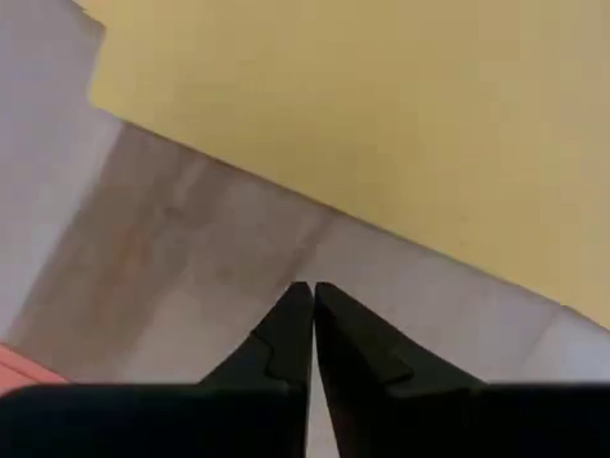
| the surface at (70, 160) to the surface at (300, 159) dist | 6.3 cm |
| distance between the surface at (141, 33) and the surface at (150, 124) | 2.3 cm |
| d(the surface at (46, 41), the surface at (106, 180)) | 3.8 cm |
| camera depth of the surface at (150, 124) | 10.8 cm |
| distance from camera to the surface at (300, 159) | 11.6 cm |
